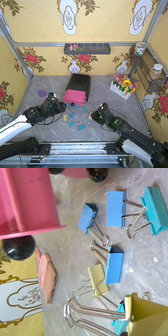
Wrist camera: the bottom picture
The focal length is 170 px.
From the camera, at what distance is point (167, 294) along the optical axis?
203 mm

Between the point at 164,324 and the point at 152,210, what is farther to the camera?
the point at 152,210

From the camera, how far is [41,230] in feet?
0.500

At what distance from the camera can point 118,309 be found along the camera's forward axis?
0.283 meters

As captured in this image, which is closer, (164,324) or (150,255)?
(164,324)

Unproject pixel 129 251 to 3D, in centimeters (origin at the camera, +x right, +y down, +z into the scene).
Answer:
(6.9, 0.0, 26.1)

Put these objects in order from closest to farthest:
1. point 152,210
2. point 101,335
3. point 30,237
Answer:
point 152,210
point 30,237
point 101,335

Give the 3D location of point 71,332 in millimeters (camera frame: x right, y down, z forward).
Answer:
(-23, 190, 493)

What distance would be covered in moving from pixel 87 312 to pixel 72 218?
0.198m

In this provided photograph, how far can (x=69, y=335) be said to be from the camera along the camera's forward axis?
1.667 feet

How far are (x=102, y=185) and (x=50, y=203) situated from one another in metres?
0.184

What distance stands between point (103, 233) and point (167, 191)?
0.492ft

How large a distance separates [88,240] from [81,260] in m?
0.051

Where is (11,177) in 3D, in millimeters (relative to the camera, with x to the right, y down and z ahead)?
(-46, -48, 144)

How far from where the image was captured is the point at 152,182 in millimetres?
209

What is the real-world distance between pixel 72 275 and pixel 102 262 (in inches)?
5.60

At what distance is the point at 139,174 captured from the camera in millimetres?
229

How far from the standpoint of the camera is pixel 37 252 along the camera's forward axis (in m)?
0.676

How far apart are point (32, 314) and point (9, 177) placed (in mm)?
683

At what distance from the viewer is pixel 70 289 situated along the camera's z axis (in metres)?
0.474

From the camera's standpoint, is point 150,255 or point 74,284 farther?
point 74,284

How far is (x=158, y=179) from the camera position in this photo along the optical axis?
0.652 feet

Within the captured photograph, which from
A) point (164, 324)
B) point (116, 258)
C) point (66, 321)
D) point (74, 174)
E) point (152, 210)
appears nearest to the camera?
point (164, 324)
